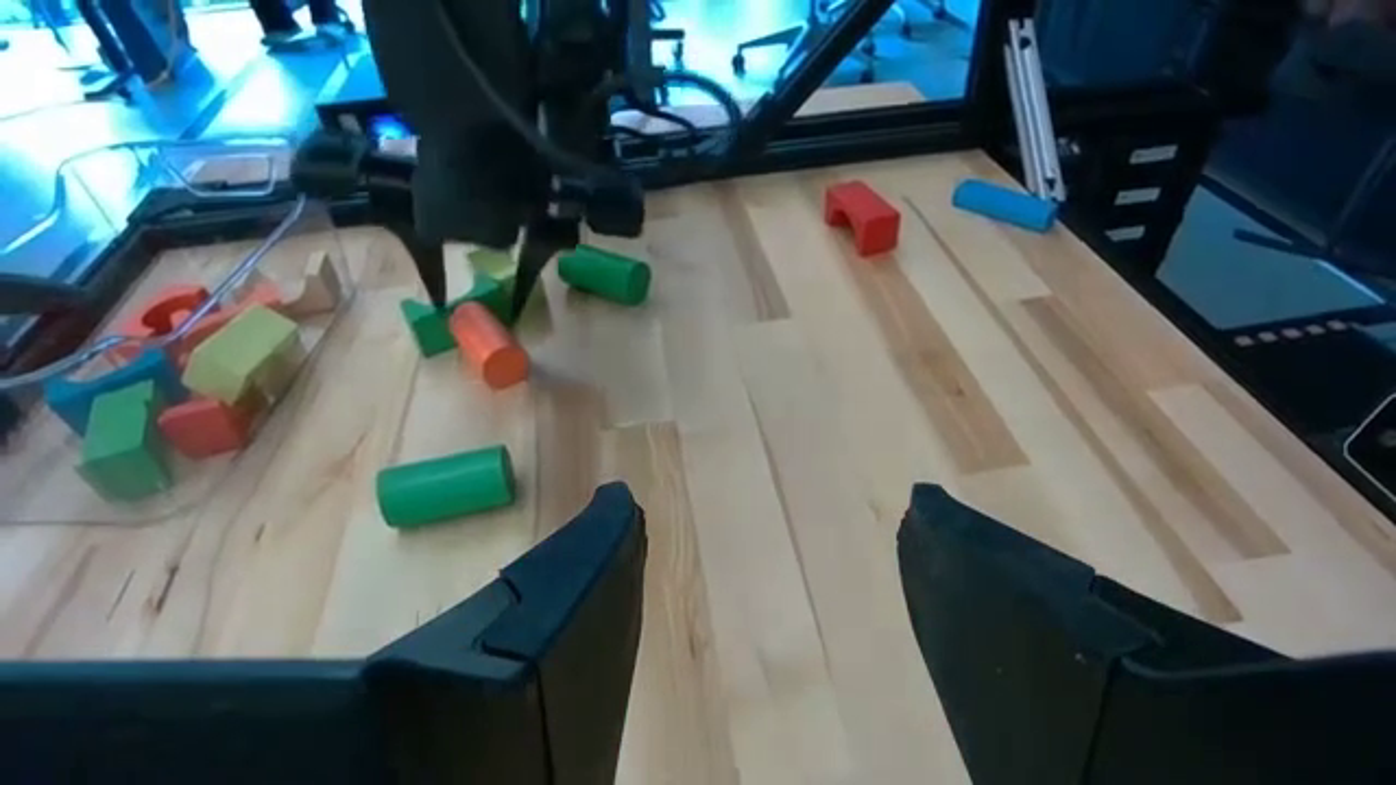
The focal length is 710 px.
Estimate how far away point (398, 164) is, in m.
0.366
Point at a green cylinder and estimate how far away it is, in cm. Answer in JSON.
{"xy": [452, 487], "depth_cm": 34.3}
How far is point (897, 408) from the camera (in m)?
0.399
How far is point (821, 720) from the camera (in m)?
0.273
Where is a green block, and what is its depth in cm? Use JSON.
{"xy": [123, 467], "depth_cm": 36.4}
